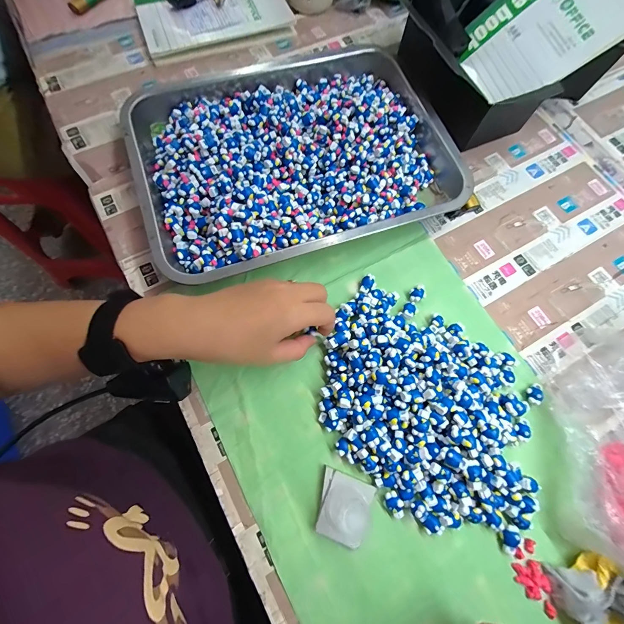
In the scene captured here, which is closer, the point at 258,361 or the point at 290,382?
the point at 258,361

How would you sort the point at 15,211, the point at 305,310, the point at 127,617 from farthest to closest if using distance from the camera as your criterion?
the point at 15,211, the point at 305,310, the point at 127,617

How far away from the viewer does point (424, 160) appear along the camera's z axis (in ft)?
1.24

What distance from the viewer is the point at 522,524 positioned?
270mm

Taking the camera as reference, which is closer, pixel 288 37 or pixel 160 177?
pixel 160 177

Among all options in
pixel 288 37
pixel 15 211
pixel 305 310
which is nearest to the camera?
pixel 305 310

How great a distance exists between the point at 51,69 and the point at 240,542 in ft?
1.98

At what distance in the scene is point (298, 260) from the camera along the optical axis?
1.112 ft

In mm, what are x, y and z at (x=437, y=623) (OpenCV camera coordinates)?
(100, 247, 250)

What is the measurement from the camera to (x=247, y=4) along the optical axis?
430 mm

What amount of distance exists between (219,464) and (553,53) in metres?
0.57

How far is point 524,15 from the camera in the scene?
1.234ft

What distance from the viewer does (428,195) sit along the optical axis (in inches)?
15.30

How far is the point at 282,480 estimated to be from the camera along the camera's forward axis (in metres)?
0.28

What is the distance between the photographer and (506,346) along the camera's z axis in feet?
1.09

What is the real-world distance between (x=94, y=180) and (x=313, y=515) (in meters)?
0.44

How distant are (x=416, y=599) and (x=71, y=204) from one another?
3.282 ft

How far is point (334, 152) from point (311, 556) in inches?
15.77

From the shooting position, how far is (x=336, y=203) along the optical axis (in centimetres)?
34.8

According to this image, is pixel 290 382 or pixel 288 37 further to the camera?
pixel 288 37

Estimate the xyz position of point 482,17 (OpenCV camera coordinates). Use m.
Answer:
(0.215, -0.372, 0.398)

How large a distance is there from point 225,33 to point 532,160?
44.0 centimetres

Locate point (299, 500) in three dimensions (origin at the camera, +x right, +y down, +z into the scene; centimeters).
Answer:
(-1.1, 16.4, 27.4)
